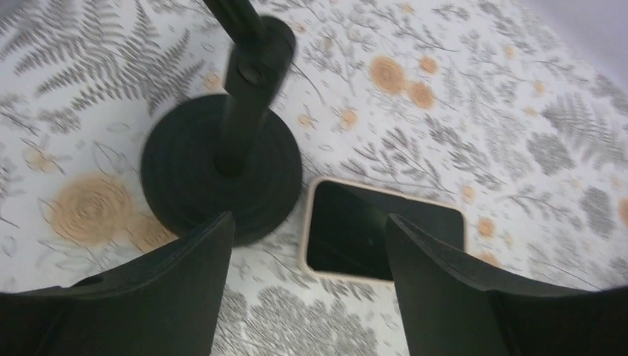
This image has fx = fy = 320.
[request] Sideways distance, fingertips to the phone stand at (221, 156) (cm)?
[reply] left 5.6 centimetres
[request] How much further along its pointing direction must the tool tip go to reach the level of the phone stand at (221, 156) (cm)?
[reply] about 5.6 centimetres
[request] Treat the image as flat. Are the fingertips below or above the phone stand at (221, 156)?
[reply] below
